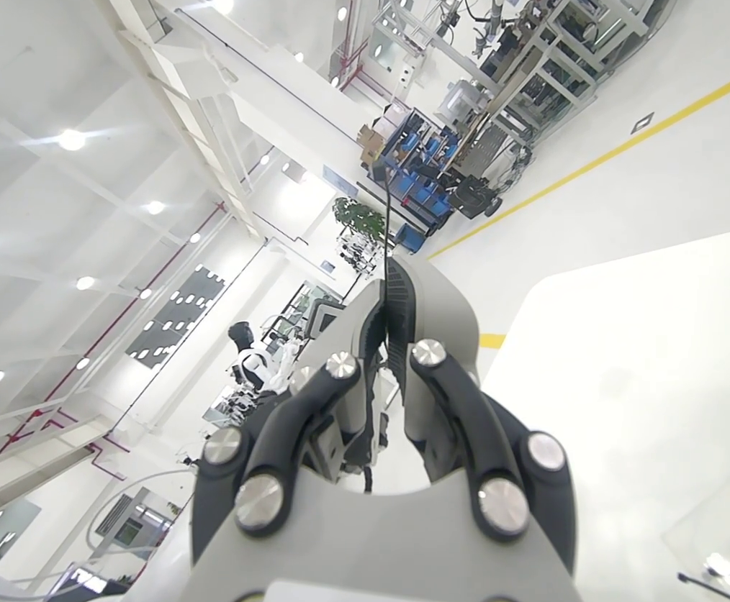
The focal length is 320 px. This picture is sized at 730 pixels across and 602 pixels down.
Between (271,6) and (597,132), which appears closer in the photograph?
(597,132)

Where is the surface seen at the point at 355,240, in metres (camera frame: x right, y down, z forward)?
(-0.175, -1.283, 6.603)

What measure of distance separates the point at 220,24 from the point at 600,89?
485.7 cm

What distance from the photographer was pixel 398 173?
474.7 cm

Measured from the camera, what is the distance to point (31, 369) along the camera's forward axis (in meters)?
5.41

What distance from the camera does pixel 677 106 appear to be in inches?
64.21

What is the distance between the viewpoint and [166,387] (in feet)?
22.38

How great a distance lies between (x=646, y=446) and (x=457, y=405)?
368mm

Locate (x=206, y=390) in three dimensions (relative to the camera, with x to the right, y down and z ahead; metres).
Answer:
(-3.183, 1.771, 6.887)

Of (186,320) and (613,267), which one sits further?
(186,320)

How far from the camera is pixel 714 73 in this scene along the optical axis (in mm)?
1508

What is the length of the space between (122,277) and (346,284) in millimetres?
4136

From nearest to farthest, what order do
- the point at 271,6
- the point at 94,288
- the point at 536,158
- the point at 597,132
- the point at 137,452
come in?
1. the point at 597,132
2. the point at 536,158
3. the point at 271,6
4. the point at 94,288
5. the point at 137,452

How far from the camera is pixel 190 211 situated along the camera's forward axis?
6.69 metres

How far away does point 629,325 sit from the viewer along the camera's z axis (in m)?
0.41

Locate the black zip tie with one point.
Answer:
(386, 222)

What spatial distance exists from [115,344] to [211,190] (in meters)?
3.57

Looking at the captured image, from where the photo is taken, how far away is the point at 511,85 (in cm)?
316.6
